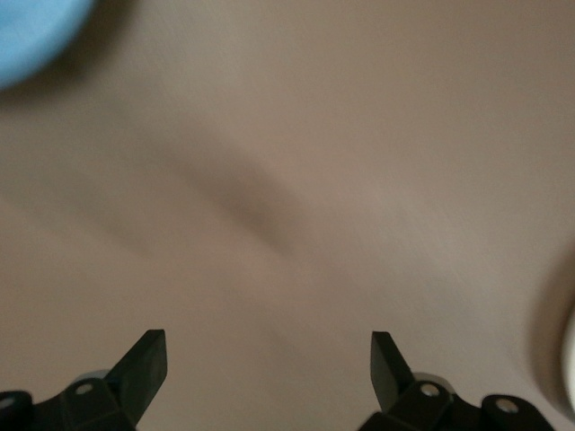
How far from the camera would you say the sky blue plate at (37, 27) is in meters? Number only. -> 0.190
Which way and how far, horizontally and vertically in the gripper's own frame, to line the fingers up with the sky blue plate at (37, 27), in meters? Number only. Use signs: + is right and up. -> (-0.129, 0.165)
